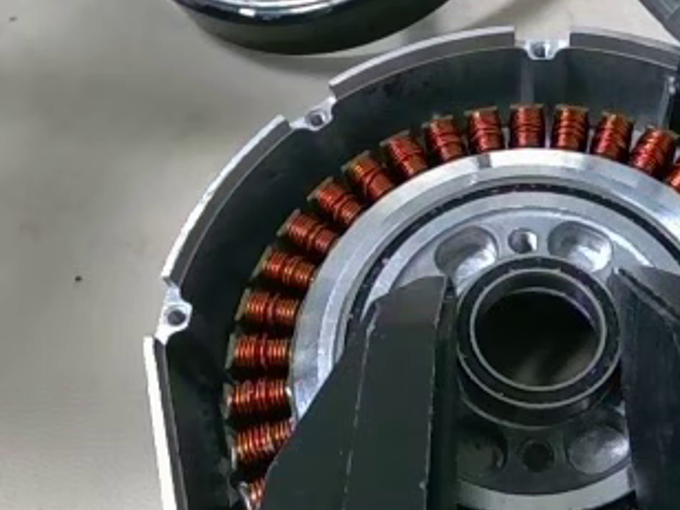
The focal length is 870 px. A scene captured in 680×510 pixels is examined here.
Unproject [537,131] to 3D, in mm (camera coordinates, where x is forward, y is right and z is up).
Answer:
(121, 28, 17)

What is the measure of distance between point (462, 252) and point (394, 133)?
23 mm

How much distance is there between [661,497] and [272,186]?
0.209 ft

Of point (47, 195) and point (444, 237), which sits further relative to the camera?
point (47, 195)

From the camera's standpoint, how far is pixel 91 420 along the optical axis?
0.448 feet

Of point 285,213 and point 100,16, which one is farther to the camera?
point 100,16

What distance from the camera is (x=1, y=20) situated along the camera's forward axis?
181 mm

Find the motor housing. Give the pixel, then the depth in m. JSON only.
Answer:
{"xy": [292, 321], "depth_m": 0.113}

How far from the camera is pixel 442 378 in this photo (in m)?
0.077

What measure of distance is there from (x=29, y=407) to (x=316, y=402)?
0.079m

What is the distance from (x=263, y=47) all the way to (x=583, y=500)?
10.0cm

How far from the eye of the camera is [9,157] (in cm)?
16.4

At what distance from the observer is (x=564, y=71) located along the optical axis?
0.122 metres

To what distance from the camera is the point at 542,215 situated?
0.112 m

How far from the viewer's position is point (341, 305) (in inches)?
4.37

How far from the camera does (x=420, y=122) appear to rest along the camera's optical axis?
0.126 m

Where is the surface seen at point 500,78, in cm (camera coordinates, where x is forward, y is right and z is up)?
(12.4, 2.3, 2.5)

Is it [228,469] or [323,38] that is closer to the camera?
[228,469]
